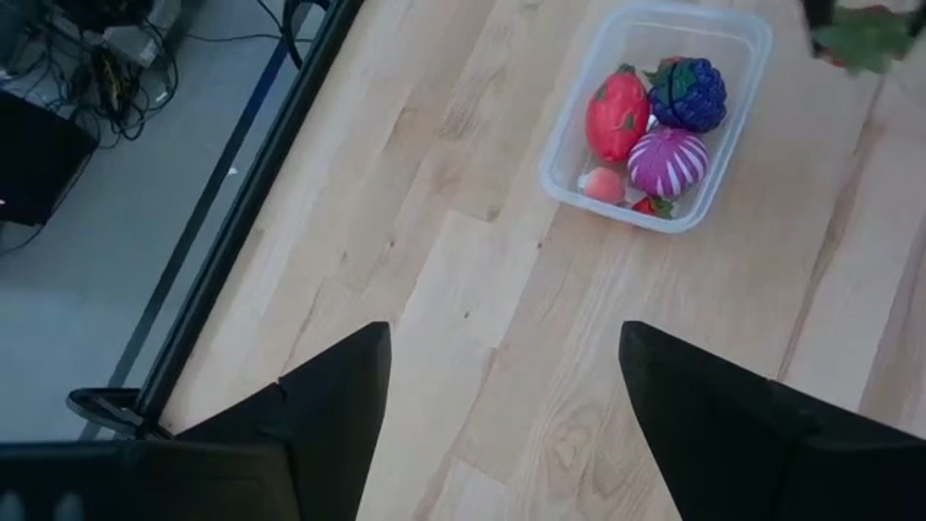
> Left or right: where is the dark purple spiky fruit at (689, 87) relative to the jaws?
right
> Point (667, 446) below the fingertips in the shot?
yes
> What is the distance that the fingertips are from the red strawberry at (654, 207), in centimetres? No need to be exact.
about 27 centimetres
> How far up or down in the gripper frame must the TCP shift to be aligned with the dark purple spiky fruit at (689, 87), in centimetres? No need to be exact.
6 centimetres up
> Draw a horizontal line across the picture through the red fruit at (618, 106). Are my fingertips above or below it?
below
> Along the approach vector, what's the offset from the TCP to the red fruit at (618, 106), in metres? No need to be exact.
about 0.27 metres
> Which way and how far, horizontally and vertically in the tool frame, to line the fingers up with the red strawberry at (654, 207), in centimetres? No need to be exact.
13 centimetres right / 2 centimetres down
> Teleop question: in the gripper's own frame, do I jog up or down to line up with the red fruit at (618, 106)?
up
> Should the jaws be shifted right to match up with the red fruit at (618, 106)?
yes
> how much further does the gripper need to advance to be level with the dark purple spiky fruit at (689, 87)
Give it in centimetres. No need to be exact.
about 25 centimetres
